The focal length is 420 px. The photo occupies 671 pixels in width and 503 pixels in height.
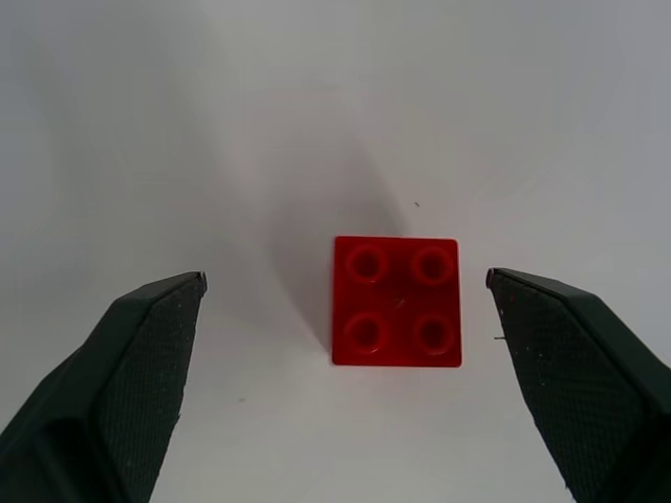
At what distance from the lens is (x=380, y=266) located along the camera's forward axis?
0.106 meters

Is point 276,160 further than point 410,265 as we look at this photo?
Yes

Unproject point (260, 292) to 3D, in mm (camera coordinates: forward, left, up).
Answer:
(126, 21, -13)

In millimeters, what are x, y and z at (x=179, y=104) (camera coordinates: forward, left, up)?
(142, 52, 50)

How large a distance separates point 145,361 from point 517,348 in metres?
0.075

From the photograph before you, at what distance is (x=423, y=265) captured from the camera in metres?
0.107

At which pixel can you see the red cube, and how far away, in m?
(397,300), 0.103 m

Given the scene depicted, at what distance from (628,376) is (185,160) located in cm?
12.9

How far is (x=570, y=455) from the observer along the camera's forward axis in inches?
2.79

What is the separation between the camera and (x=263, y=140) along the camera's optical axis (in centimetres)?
14.1

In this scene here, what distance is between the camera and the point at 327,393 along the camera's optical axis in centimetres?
11.6

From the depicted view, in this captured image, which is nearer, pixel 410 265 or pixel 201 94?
pixel 410 265

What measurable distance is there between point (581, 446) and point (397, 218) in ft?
0.269

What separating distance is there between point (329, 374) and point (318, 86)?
9.8 centimetres

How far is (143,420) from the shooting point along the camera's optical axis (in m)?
0.068

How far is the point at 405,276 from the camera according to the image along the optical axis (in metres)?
0.105

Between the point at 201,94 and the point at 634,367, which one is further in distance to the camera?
the point at 201,94

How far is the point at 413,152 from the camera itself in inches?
5.58
